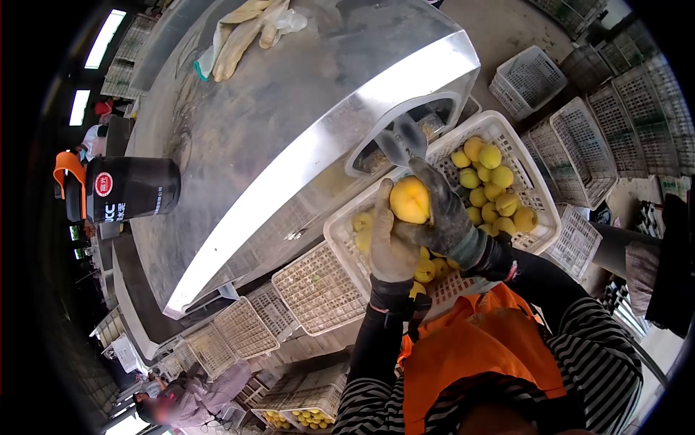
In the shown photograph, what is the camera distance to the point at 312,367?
159.2 cm

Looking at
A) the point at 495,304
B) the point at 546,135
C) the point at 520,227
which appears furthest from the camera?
the point at 546,135

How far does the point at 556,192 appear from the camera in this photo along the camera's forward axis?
1.032 m

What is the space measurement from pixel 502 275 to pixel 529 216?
1.040ft

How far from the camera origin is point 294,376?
5.390 ft

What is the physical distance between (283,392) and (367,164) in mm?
2013

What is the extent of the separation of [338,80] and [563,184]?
1392mm

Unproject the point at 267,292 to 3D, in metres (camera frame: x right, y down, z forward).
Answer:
(-0.575, 0.389, 1.149)

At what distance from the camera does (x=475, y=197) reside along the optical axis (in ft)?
2.136

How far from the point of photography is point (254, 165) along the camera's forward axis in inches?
8.94

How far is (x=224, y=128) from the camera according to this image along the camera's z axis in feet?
0.782

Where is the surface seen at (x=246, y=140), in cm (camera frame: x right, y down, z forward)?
(-14.8, -10.1, 22.9)

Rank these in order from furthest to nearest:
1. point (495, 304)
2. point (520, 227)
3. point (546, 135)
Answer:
point (546, 135) > point (520, 227) > point (495, 304)

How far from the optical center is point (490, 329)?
0.248 meters

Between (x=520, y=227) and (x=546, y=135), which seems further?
(x=546, y=135)

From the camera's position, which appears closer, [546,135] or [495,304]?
[495,304]

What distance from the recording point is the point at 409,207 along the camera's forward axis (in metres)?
0.294

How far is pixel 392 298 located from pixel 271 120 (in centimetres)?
29.9

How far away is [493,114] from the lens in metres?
0.408

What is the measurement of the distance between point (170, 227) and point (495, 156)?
766 millimetres

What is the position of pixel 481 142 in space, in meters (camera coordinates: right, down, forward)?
(0.331, -0.238, 0.561)

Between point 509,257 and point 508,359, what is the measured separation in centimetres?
15.9
